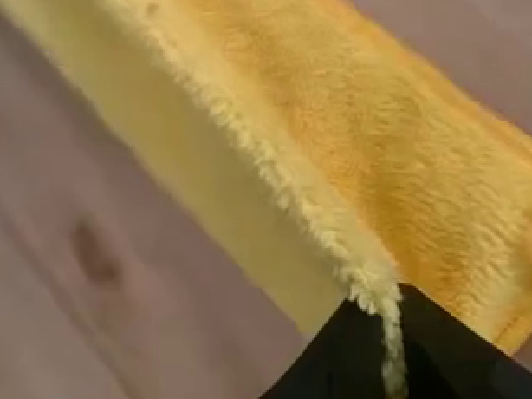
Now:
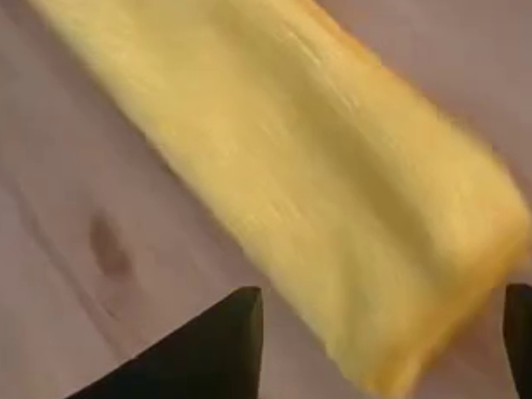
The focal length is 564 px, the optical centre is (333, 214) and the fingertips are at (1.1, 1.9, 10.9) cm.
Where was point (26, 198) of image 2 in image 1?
[5, 206]
